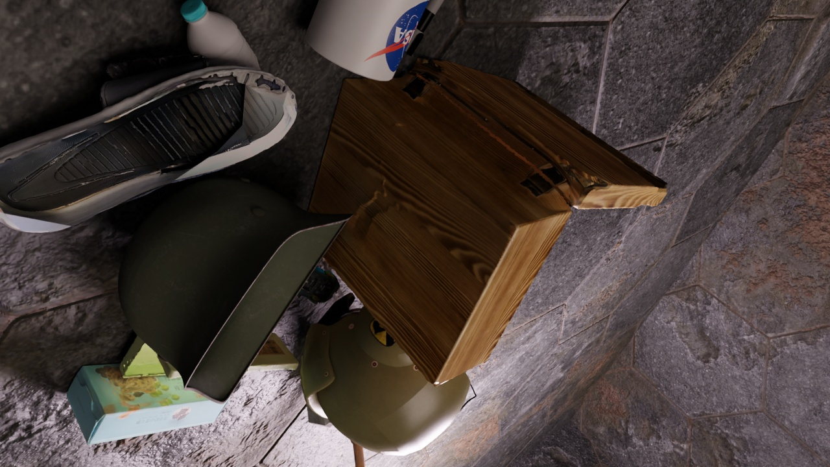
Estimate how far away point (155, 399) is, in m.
0.703
